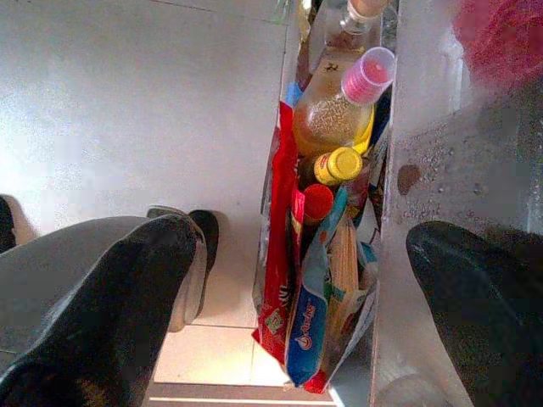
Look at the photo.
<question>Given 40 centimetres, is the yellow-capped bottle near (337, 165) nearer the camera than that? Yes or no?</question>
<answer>yes</answer>
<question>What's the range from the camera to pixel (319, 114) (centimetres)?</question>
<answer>Close to 36 centimetres.</answer>
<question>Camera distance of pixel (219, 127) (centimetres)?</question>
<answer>Around 64 centimetres.</answer>
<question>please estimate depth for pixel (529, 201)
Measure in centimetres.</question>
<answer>It's roughly 9 centimetres from the lens.</answer>
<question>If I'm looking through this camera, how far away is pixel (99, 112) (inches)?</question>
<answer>About 24 inches.</answer>
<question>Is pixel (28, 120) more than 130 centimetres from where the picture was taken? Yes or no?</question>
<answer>no</answer>
